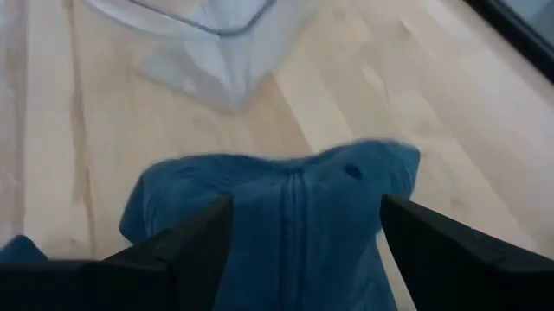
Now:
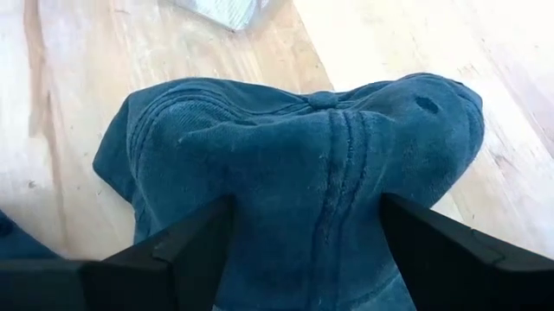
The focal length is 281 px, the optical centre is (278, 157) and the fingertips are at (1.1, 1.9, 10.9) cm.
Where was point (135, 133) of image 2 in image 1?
[149, 205]
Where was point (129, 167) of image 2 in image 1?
[146, 230]
